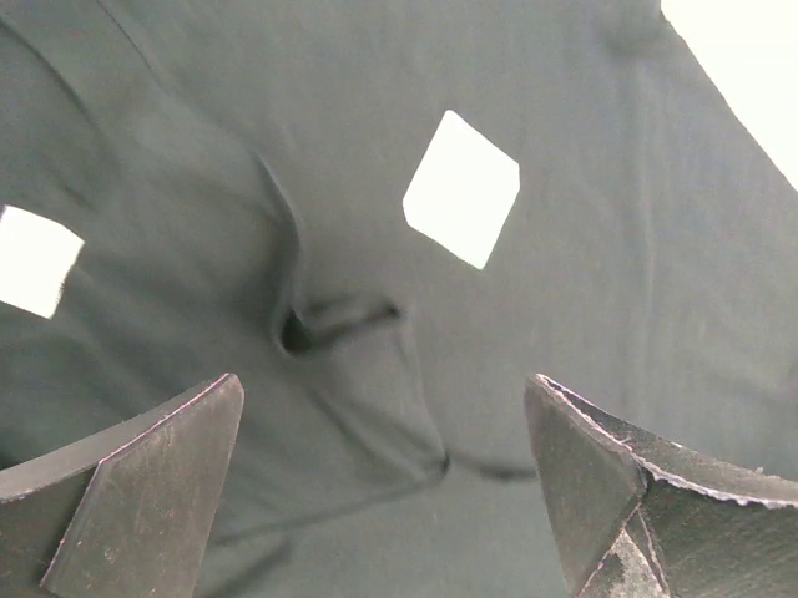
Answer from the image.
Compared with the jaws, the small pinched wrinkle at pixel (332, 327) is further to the left in the image.
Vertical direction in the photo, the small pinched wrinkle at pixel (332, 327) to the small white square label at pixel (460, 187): up.
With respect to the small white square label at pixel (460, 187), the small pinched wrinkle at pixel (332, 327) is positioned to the left in the frame.
